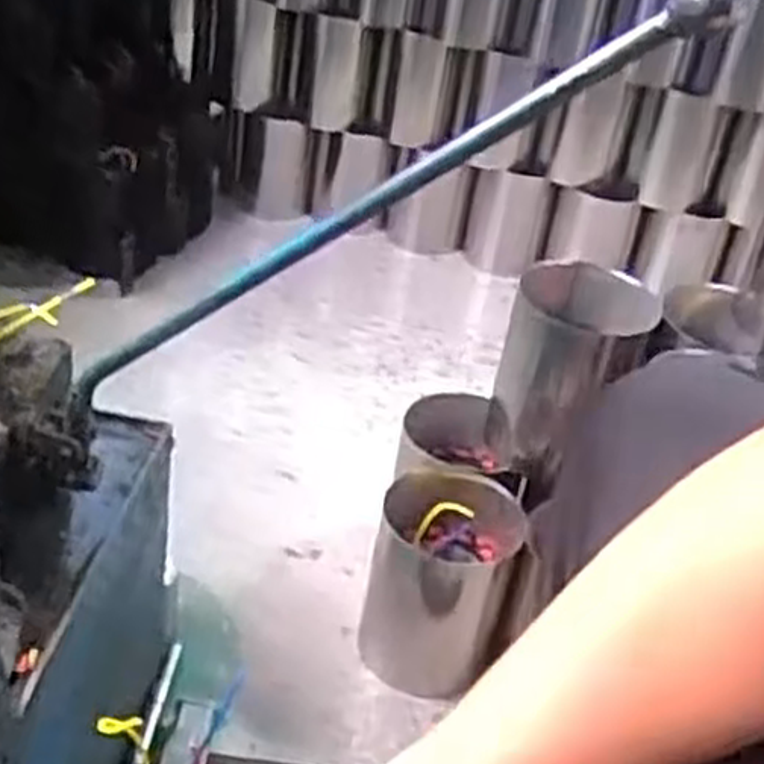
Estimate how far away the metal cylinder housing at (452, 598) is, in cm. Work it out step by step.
Endpoints: (466, 475), (413, 698)
Actual size ~ 20.2 cm
Size in the image = sqrt((466 - 413)**2 + (698 - 475)**2) = 229 px
Focal length ~ 1150 px
Distance from the camera = focal length * actual size / size in the image = 1150 * 20.2 / 229 = 101.4 cm
